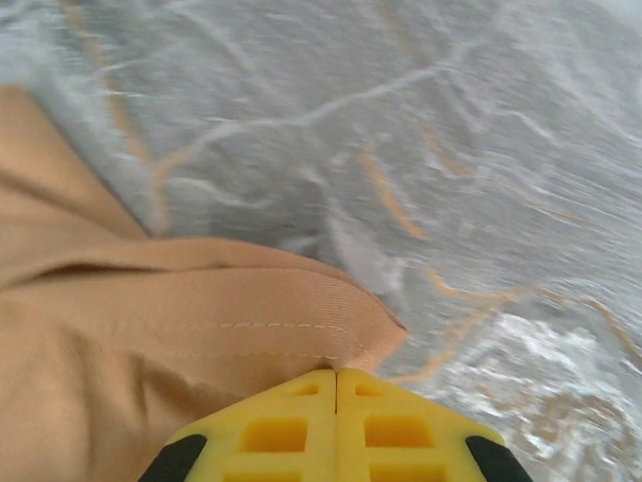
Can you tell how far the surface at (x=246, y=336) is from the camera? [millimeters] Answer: 105 mm
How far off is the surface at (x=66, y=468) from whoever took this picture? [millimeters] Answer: 107 mm
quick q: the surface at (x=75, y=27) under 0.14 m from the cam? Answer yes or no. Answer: yes
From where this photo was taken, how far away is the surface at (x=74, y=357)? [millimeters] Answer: 104 mm
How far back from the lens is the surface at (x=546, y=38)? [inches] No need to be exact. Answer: 5 in
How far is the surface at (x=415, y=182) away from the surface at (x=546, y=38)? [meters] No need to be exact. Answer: 0.06 m
